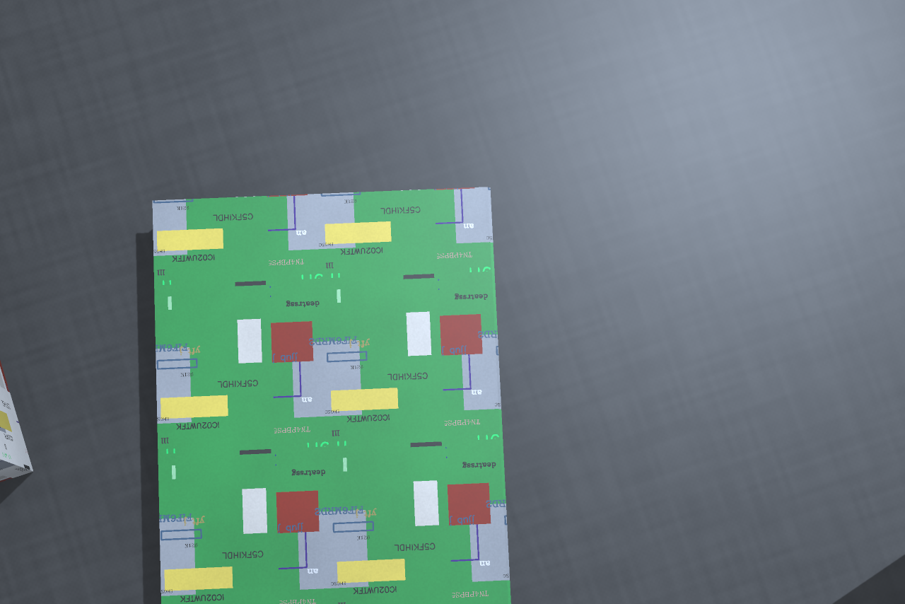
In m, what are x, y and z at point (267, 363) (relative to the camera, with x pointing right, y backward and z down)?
(-0.065, -0.682, 0.021)

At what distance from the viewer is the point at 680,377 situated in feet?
2.319

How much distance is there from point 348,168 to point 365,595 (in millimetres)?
157

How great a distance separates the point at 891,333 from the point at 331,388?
20.5cm

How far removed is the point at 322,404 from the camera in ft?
2.231

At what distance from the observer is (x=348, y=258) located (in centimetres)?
68.8

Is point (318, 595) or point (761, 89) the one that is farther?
point (761, 89)

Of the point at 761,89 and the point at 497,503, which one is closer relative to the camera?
the point at 497,503

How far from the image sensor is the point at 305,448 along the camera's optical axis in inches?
26.67

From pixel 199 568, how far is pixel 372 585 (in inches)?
2.35

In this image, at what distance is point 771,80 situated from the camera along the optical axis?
2.378 ft

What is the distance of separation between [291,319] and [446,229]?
6.3 centimetres

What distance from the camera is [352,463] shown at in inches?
26.65

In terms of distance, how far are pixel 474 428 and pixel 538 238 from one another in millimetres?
79

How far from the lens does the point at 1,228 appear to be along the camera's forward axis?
711mm

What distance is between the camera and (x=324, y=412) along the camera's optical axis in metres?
0.680

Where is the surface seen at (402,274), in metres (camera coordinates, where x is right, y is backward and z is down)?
(-0.018, -0.688, -0.010)

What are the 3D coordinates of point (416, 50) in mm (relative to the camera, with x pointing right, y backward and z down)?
(-13, -724, -93)

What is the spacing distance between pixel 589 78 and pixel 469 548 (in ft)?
0.594

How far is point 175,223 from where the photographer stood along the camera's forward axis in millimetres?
689
